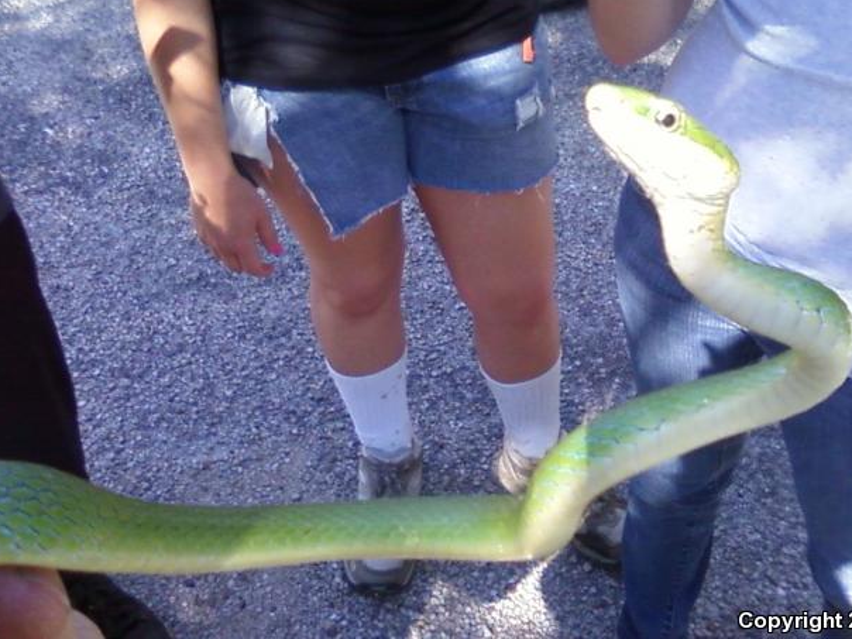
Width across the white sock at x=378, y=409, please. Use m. Around 0.075 metres.
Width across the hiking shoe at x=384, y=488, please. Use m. Around 0.081 metres.
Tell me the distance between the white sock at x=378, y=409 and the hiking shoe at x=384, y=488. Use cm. Around 13.5 centimetres.
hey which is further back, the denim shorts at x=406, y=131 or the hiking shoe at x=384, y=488 The hiking shoe.
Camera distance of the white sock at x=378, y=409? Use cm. Around 214.9 centimetres.
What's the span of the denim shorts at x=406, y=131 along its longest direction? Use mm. Around 359 millimetres.
